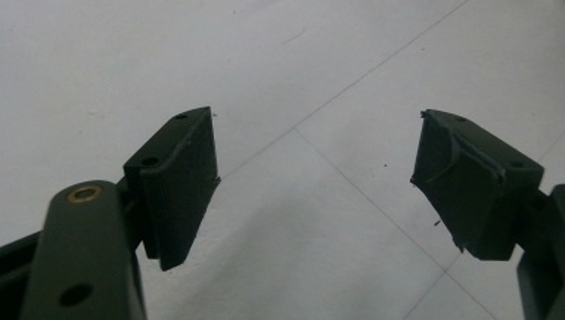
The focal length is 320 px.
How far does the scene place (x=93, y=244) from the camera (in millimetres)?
63

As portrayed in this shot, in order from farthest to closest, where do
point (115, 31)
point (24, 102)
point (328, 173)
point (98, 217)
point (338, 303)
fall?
point (115, 31)
point (24, 102)
point (328, 173)
point (338, 303)
point (98, 217)

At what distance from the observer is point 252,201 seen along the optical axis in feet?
0.472

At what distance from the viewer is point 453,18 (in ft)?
0.644

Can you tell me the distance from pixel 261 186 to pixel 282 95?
0.054 meters

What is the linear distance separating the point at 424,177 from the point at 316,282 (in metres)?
0.058

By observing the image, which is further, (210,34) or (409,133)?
(210,34)

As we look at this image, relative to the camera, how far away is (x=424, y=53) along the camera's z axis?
183 mm

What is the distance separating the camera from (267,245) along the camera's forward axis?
13.4cm

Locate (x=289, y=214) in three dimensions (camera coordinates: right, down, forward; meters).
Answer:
(0.003, 0.024, 0.140)

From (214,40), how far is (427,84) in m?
0.125

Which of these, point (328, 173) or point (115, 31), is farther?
point (115, 31)

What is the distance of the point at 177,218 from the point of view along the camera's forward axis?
0.084 meters

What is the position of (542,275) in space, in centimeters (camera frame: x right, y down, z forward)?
(5.4, 2.4, 6.4)

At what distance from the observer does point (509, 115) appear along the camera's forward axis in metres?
0.159

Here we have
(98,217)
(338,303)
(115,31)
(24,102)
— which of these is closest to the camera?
(98,217)

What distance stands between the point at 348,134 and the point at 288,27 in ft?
0.279

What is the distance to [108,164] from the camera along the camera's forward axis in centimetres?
15.5

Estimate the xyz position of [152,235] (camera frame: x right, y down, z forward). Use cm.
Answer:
(-3.3, 1.9, 8.4)

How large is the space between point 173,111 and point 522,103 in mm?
184

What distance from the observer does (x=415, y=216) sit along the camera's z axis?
13.7 centimetres

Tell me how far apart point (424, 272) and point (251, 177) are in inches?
3.29

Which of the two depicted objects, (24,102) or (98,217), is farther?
(24,102)
